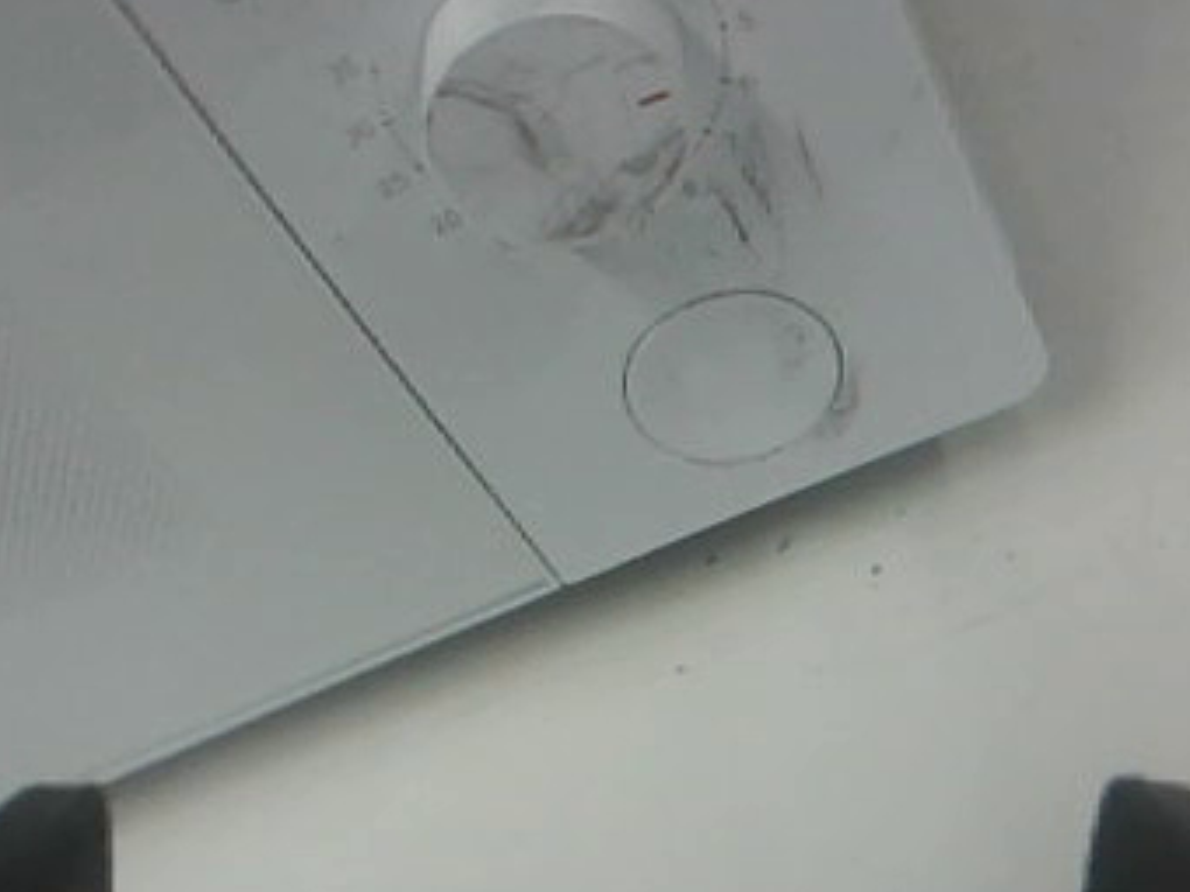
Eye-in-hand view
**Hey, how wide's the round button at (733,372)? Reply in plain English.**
To grasp the round button at (733,372), the gripper must open about 0.035 m.

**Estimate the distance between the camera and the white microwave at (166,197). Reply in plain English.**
As far as I can tell, the white microwave at (166,197) is 0.255 m from the camera.

